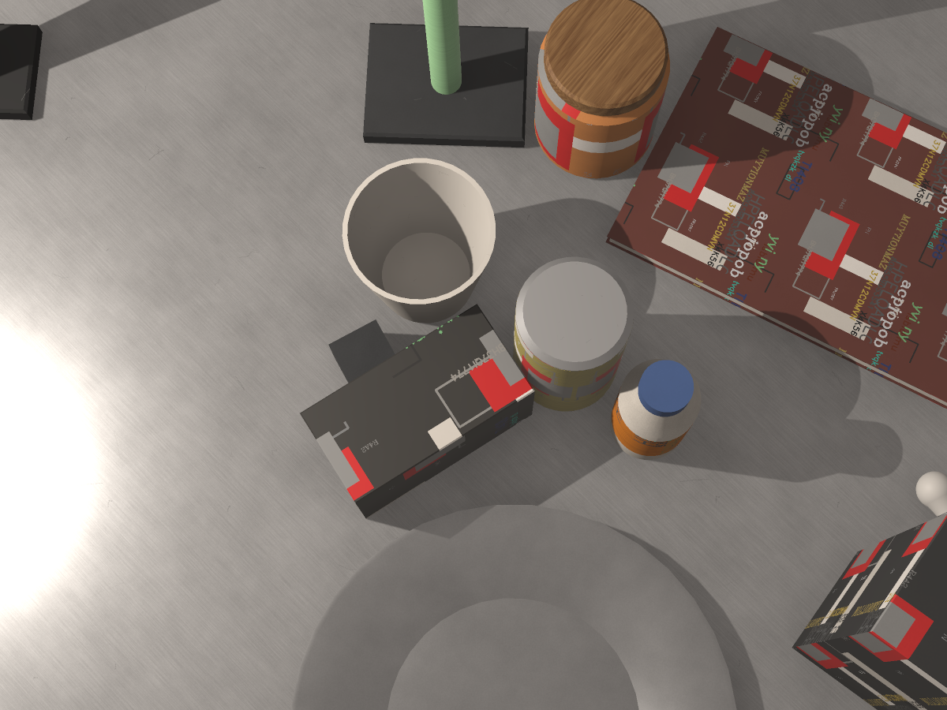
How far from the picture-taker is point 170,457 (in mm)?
918

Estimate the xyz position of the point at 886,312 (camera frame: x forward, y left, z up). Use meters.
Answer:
(0.921, -0.261, 0.027)

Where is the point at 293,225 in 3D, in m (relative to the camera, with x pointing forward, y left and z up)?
(0.953, 0.118, 0.085)

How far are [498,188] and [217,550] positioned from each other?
0.294m

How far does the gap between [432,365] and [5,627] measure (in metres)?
0.310

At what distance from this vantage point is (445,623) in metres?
0.888

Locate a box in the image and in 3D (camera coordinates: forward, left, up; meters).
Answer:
(421, 411), at (0.850, 0.031, -0.033)

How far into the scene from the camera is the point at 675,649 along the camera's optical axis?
874 millimetres

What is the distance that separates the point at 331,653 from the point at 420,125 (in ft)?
1.120

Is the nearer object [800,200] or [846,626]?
[846,626]

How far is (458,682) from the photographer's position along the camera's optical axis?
879 mm

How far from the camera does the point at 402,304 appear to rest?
0.854m

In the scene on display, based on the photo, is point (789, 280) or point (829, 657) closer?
point (829, 657)

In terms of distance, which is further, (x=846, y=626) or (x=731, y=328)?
(x=731, y=328)

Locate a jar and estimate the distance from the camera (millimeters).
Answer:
(600, 86), 850 millimeters

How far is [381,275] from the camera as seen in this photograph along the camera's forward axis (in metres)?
0.939

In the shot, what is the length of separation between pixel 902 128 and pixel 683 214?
0.509 ft

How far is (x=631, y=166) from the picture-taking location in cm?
95.2

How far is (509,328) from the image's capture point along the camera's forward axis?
93.5 cm
